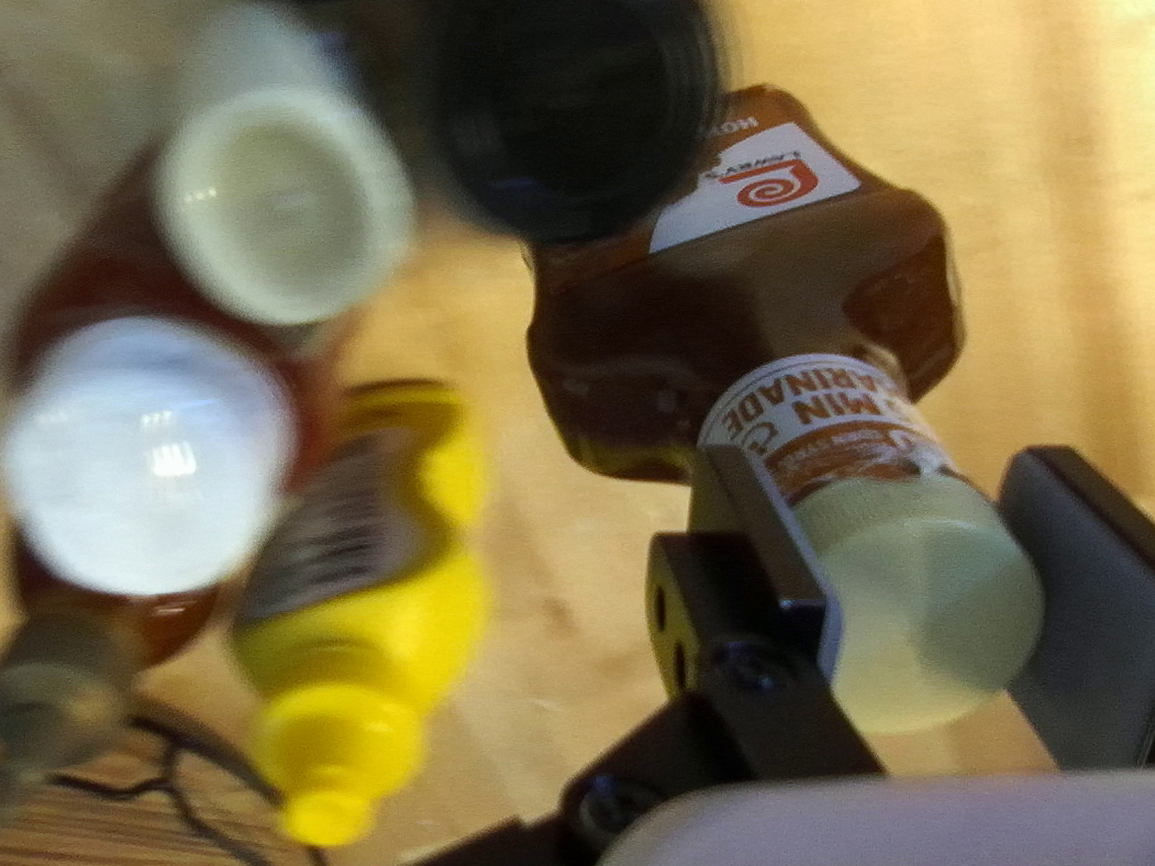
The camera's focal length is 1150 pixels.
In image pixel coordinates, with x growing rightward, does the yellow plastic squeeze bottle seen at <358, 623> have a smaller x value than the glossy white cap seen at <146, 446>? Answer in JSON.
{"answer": "no"}
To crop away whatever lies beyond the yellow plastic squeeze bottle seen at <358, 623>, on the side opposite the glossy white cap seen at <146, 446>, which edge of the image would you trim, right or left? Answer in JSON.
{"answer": "right"}
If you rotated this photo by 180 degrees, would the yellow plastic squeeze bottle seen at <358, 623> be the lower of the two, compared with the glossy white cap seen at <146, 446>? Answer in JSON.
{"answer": "no"}
